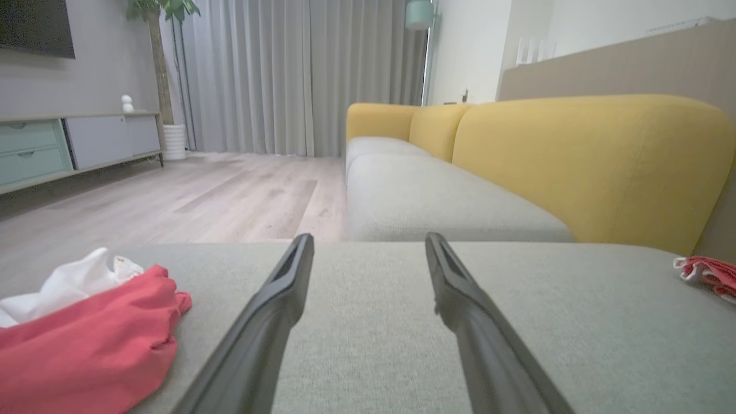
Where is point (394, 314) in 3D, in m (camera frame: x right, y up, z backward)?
(0.028, -0.101, -0.296)

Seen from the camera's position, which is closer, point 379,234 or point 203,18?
point 379,234

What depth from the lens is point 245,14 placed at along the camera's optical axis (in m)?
3.085

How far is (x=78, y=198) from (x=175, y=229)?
3.123 feet

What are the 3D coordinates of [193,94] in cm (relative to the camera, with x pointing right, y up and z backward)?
(-209.7, 150.5, -331.1)

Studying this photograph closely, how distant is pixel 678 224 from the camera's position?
668mm

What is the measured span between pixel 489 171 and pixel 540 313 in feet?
3.468

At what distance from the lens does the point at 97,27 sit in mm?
2104

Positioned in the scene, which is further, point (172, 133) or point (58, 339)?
point (172, 133)

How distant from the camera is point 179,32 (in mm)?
3076

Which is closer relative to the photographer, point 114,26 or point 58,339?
point 58,339

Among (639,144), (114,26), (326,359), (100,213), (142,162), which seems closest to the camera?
(326,359)

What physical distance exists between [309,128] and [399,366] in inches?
140.64

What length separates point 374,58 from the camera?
11.021ft

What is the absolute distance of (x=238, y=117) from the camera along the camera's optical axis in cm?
342.7

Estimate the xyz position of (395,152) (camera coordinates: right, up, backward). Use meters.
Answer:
(0.172, 0.417, -1.734)

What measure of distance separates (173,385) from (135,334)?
0.182ft

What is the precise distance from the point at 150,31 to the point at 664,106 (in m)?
3.609

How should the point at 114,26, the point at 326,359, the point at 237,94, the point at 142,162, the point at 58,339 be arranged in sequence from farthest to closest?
the point at 237,94 → the point at 142,162 → the point at 114,26 → the point at 326,359 → the point at 58,339

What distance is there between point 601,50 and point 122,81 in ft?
11.314

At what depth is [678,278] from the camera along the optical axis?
1.346 feet

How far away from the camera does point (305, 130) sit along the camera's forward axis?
3532 mm

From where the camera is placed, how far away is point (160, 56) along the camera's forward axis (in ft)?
8.451
